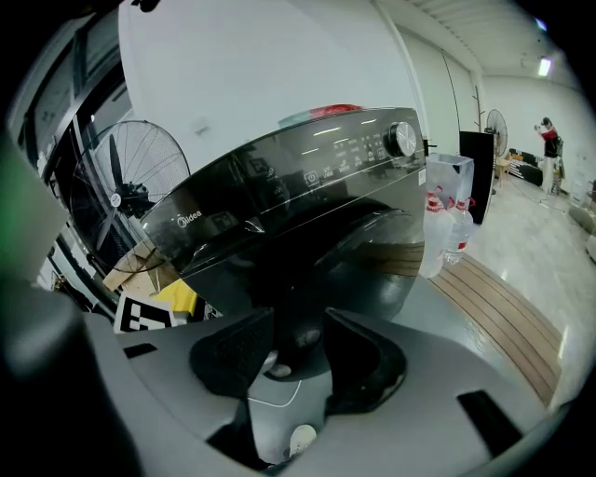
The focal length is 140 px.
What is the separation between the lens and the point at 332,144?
173mm

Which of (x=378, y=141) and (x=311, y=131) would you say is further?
(x=378, y=141)

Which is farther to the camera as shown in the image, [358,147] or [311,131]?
[358,147]

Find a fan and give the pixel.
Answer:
(117, 187)

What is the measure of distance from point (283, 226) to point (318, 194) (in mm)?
70

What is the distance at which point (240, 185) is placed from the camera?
0.17m

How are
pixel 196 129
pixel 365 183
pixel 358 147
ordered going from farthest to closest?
pixel 196 129 → pixel 365 183 → pixel 358 147

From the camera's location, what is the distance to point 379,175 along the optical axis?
0.688ft

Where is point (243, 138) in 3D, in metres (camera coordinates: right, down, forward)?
(-0.324, -0.597, 0.695)

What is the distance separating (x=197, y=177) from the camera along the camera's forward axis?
15.3cm

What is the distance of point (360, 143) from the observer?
18.0 cm

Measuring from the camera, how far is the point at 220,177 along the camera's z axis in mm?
161

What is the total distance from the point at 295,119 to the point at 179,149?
55.8 centimetres

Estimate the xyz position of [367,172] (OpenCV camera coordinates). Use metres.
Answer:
(0.112, -0.108, 0.202)

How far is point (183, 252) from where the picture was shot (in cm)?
19.7

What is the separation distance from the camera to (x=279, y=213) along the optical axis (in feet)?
0.65

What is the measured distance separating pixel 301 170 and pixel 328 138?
0.198 feet

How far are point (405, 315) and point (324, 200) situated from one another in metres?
0.78
